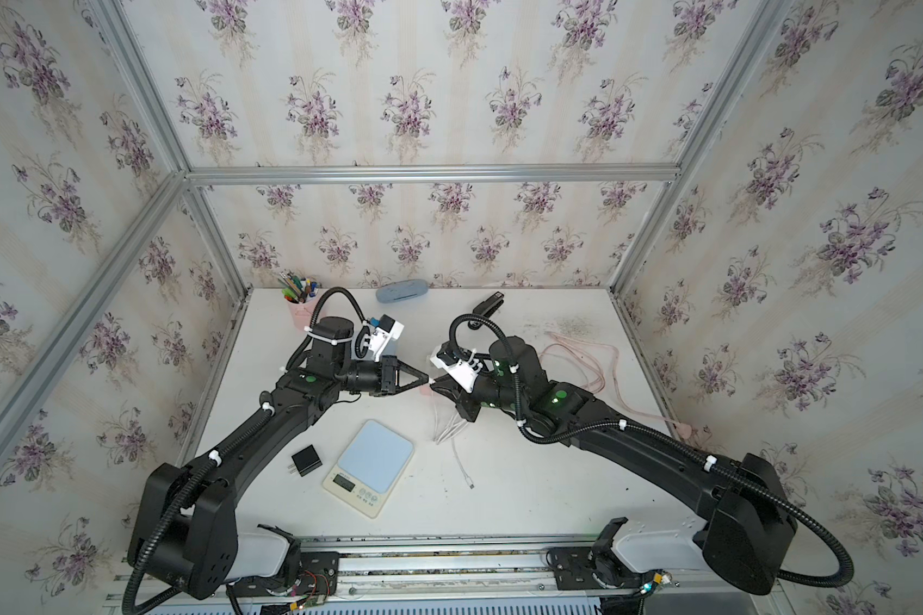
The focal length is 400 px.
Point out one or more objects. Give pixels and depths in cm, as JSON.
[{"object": "blue cream kitchen scale", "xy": [364, 476], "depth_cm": 83.5}, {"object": "black power adapter", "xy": [306, 460], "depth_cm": 85.8}, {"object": "blue fabric glasses case", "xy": [408, 289], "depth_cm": 119.0}]
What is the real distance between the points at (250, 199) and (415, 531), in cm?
88.2
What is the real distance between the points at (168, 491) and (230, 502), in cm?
6.4
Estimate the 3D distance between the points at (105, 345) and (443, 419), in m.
0.69
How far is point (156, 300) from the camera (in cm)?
88.8
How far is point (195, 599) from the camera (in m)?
0.41
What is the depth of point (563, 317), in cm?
116.2
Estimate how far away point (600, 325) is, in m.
1.15
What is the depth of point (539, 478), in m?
0.86
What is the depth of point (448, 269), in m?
1.21
